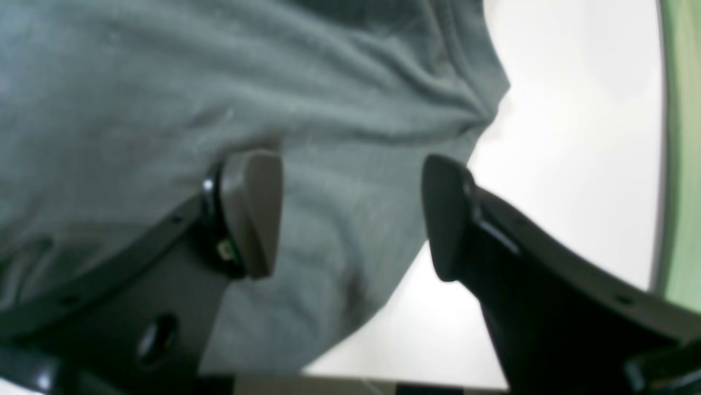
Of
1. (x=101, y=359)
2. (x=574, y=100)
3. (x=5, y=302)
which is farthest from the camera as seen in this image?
(x=574, y=100)

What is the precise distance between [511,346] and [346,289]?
114mm

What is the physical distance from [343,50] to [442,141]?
0.084m

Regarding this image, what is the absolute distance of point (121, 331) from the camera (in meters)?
0.056

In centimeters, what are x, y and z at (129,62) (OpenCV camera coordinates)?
(-12.0, -7.4, 16.1)

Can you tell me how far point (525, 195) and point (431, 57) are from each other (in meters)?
0.113

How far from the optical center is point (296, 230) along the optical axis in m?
0.175

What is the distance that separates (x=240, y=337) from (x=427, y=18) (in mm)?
223

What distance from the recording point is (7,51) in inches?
5.94

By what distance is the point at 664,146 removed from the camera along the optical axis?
236 millimetres

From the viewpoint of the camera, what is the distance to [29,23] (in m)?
0.153

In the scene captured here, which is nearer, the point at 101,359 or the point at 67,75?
the point at 101,359

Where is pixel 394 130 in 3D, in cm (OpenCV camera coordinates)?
(2.7, -4.2, 18.8)

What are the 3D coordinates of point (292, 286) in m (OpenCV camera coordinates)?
(-0.034, 0.051, 0.172)

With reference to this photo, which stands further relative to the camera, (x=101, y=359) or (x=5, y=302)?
(x=5, y=302)

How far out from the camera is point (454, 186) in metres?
0.088

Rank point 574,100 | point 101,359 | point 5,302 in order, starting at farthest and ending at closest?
point 574,100
point 5,302
point 101,359

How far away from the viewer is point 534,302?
64 millimetres

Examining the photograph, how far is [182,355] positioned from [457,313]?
0.167m

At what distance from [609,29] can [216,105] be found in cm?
29.6

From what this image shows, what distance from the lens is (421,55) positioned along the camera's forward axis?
0.193 metres

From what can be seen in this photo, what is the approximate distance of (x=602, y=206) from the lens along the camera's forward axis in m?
0.220
